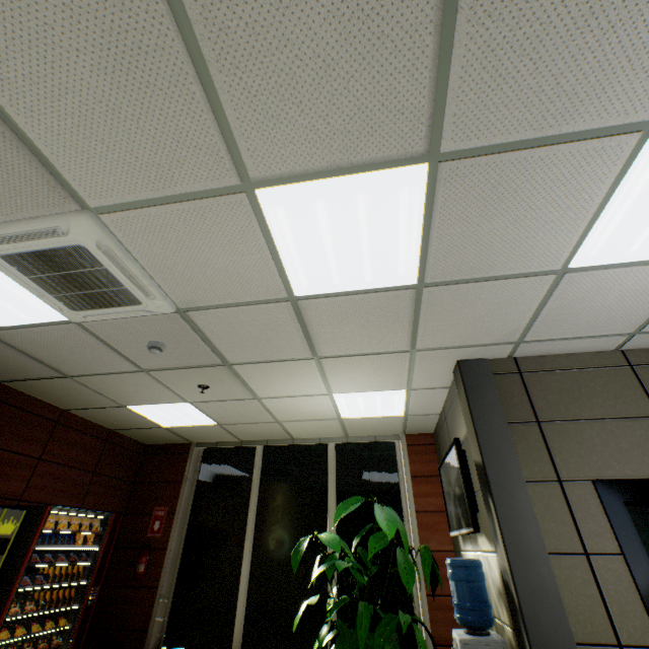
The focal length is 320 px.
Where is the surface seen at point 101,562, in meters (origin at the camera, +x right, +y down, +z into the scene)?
(-2.95, 3.15, 4.30)

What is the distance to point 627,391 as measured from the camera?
3.02 m

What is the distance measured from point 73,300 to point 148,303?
582 mm

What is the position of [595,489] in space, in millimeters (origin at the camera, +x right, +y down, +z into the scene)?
(2207, 1341, 2641)

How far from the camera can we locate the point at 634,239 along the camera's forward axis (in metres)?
2.10

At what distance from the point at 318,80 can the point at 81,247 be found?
1.80m

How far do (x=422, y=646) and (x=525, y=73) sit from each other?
5093mm

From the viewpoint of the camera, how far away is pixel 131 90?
1433 millimetres

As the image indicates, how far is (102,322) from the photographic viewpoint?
293cm

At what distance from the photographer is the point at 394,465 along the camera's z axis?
564cm

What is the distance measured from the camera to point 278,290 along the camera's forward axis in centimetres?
254

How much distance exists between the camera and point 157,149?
1645 mm

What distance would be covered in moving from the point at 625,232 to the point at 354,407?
3.45m

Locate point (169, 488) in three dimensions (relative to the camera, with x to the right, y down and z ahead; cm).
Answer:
(-281, 297, 589)

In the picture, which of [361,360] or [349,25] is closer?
[349,25]

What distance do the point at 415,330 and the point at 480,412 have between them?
1.03 meters

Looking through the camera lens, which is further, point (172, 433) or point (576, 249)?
point (172, 433)

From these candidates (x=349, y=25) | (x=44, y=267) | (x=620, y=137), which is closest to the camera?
(x=349, y=25)

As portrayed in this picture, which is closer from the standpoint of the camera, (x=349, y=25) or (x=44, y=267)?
(x=349, y=25)

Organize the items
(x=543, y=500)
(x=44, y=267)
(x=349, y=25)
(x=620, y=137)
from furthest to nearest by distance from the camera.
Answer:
(x=543, y=500) > (x=44, y=267) > (x=620, y=137) > (x=349, y=25)

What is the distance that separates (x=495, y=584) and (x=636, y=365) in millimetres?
2454

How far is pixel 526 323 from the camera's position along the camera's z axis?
2918 mm

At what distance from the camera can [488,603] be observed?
2.69 m
